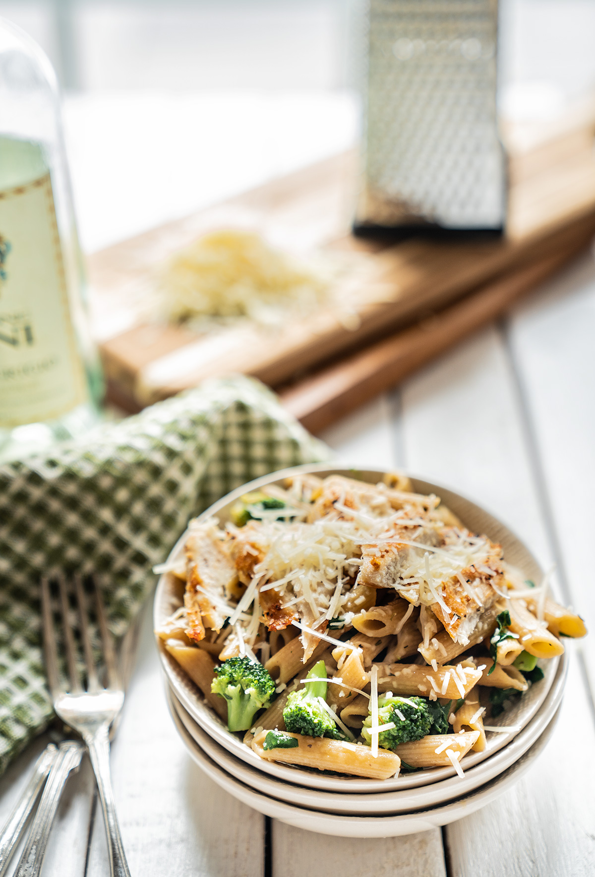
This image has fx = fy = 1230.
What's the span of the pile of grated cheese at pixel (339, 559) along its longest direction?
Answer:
It's 3.6 inches long.
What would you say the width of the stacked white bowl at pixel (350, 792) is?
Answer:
About 4.9 inches.
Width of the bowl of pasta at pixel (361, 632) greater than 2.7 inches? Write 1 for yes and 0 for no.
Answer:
1
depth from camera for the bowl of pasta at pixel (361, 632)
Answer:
Close to 16.7 inches.
